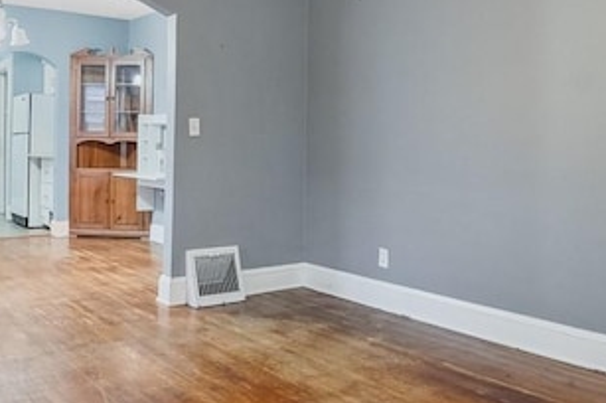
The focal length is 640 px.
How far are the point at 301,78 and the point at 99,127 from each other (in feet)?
11.0

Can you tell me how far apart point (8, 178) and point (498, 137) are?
7681mm

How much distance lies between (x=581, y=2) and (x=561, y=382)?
6.39 feet

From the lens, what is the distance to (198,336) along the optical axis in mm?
3888

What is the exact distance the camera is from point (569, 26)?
3437 mm

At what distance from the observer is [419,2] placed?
4.22m

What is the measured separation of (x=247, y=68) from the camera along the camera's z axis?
4.85 metres

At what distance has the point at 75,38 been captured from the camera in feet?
24.8

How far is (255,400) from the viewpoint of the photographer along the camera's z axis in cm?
298

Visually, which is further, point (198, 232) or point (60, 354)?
point (198, 232)

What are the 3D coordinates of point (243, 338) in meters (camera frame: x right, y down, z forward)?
(-0.35, 0.80, 3.87)

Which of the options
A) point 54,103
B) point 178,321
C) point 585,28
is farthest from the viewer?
point 54,103

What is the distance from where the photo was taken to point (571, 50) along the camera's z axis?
136 inches

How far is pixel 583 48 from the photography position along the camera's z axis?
11.1ft

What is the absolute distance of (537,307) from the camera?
12.1ft

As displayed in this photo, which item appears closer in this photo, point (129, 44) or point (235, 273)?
point (235, 273)

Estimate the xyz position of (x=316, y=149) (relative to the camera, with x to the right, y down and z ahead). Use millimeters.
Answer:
(106, -428, 5118)

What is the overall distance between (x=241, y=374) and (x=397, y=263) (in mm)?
1601

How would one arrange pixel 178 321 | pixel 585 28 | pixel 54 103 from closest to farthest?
pixel 585 28
pixel 178 321
pixel 54 103

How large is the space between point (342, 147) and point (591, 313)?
6.95 ft

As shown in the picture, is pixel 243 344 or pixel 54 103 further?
pixel 54 103

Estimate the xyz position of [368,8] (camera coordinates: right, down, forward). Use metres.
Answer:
(0.47, -1.41, 4.59)

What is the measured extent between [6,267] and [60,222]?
187 cm
